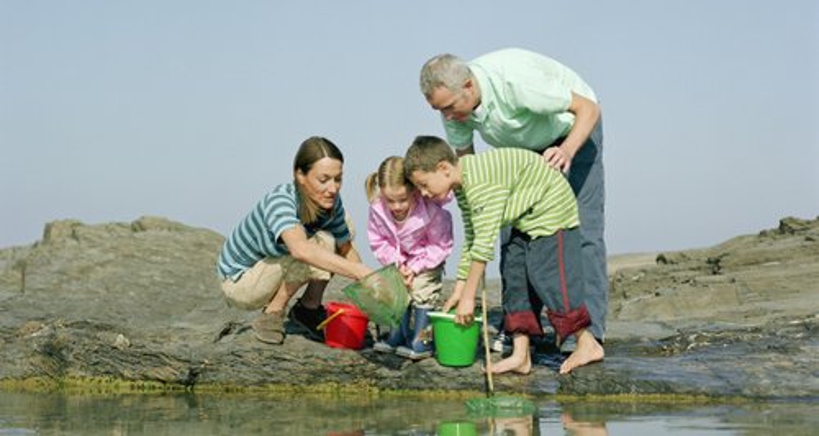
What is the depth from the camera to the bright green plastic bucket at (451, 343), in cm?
696.9
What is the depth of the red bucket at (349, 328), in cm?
748.4
